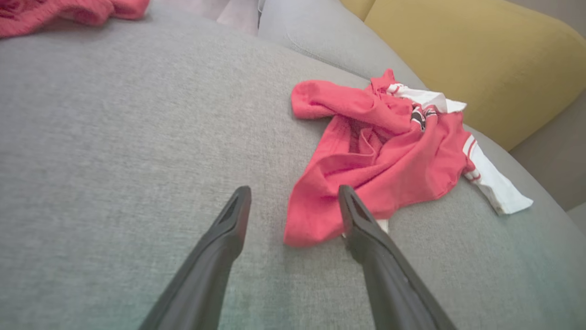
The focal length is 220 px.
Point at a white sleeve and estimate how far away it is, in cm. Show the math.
Pixel: (507, 200)
Opposite edges: (463, 150), (518, 210)
Size in the image = √((518 - 463)² + (210 - 150)²) = 81 px
Actual size ≈ 10.1 cm
Distance from the camera = focal length · actual size / size in the image = 220 · 10.1 / 81 = 27.4 cm
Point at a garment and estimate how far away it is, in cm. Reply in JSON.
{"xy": [397, 150], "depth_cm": 18.6}
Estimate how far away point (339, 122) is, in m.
0.199
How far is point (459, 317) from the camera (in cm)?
15.6
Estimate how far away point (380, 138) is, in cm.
19.8
